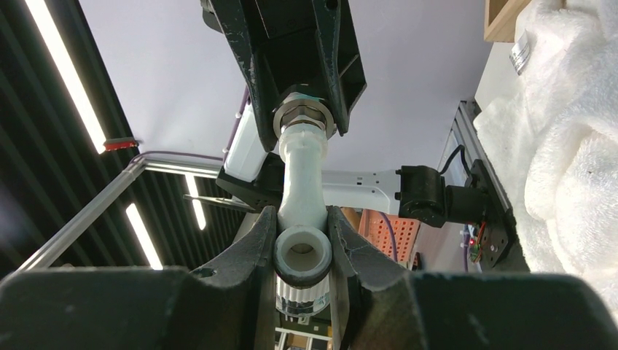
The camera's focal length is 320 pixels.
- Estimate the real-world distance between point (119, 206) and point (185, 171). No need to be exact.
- 2.14 meters
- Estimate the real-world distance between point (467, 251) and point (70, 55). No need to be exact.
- 2.48 meters
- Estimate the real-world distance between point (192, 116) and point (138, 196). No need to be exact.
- 2.46 meters
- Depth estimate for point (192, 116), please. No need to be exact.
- 0.90 meters
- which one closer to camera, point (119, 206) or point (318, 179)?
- point (318, 179)
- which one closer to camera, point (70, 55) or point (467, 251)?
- point (467, 251)
